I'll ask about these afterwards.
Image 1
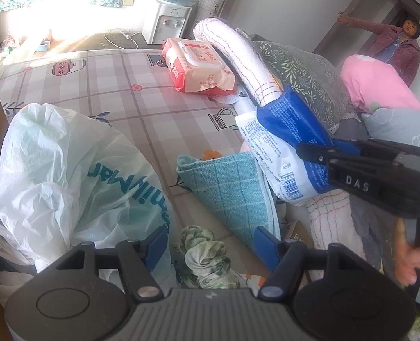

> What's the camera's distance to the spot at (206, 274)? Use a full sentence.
Relative to the camera, the spot at (206, 274) sits at a depth of 16.1 centimeters.
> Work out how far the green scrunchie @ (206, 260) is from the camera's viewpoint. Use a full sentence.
In this image, the depth of the green scrunchie @ (206, 260) is roughly 16.8 centimeters.
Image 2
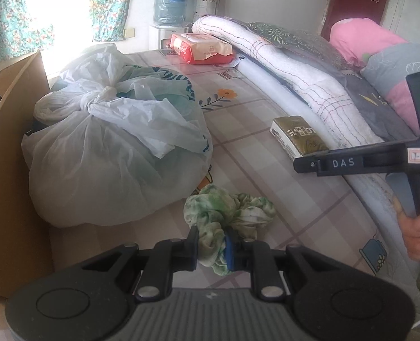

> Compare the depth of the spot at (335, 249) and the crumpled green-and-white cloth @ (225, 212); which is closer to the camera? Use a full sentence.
Weighing the spot at (335, 249) against the crumpled green-and-white cloth @ (225, 212) for camera distance, the nearer is the crumpled green-and-white cloth @ (225, 212).
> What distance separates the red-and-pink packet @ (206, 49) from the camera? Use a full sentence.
From the look of it, the red-and-pink packet @ (206, 49) is 42.8 centimeters from the camera.
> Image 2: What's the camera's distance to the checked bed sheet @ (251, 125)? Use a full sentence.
The z-distance from the camera to the checked bed sheet @ (251, 125) is 30.7 centimeters.
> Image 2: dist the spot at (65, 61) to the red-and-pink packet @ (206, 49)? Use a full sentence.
From the spot at (65, 61) to the red-and-pink packet @ (206, 49) it is 163.3 centimeters.
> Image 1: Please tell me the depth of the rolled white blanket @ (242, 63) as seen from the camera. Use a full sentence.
From where the picture was taken, the rolled white blanket @ (242, 63) is about 38.1 centimeters away.
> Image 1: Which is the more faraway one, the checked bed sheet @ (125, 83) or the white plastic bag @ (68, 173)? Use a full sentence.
Between the checked bed sheet @ (125, 83) and the white plastic bag @ (68, 173), the greater distance from the camera belongs to the checked bed sheet.
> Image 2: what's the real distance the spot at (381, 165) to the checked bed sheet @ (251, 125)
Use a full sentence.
The Euclidean distance from the spot at (381, 165) to the checked bed sheet @ (251, 125) measures 19.8 centimeters.
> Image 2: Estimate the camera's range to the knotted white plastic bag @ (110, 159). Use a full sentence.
In camera coordinates, the knotted white plastic bag @ (110, 159) has a depth of 15.7 centimeters.
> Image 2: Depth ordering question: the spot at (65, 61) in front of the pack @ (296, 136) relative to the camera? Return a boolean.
false
